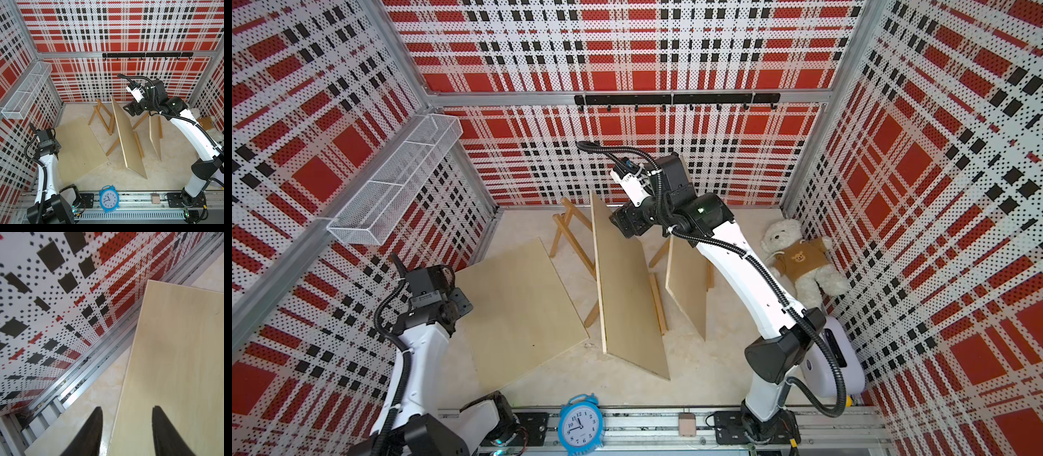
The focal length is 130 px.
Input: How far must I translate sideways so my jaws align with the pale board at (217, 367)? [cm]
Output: right by 17.4
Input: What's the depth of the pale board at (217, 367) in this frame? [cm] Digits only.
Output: 24.0
